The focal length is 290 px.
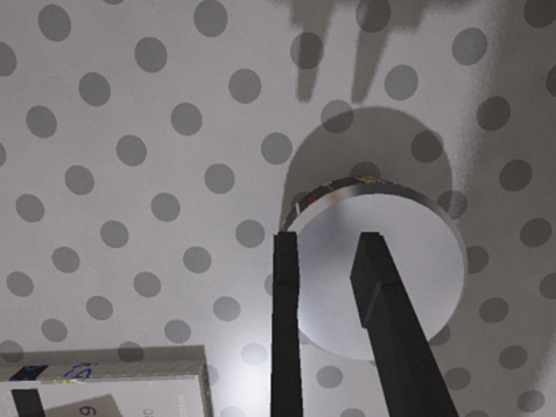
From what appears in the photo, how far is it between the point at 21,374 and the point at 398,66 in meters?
0.27

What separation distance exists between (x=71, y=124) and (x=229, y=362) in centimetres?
16.0

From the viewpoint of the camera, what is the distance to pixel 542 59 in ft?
0.45

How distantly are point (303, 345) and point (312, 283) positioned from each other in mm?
67

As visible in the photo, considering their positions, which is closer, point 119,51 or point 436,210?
point 436,210

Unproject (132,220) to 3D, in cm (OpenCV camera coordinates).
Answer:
(-8.0, 0.7, 15.9)

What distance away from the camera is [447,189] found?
0.15 m

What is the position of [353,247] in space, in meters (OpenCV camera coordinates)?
(0.032, 0.017, 0.122)

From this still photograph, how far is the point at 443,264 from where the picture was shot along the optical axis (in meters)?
0.12

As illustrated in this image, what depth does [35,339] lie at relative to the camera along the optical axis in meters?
0.18

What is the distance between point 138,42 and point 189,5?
30mm

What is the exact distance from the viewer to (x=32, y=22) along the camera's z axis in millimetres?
140

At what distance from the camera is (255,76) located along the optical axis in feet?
0.47

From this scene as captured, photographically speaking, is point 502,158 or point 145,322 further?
point 145,322

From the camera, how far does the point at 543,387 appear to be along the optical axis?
0.568 ft

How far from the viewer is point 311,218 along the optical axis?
120mm

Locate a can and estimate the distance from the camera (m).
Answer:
[409, 241], 0.121 m

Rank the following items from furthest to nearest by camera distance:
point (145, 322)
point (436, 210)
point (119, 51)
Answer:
point (145, 322), point (119, 51), point (436, 210)
